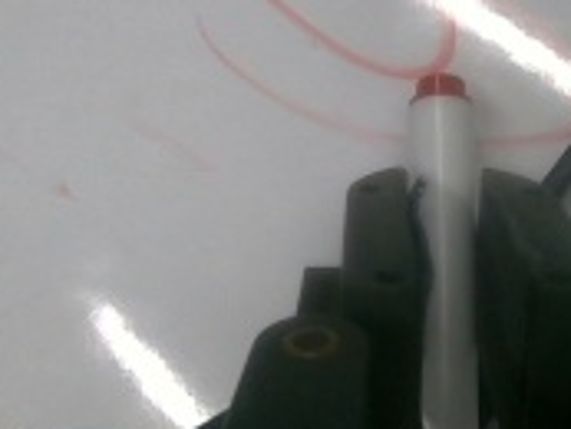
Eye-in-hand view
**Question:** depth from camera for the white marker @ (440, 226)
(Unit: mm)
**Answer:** 95 millimetres

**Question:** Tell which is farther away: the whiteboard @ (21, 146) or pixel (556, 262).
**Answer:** the whiteboard @ (21, 146)

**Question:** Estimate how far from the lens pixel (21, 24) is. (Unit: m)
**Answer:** 0.165 metres

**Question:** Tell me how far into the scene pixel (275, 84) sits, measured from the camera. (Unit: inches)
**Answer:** 5.4 inches

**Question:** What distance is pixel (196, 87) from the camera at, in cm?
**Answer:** 14.3 centimetres

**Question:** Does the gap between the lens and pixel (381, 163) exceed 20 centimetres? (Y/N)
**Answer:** N

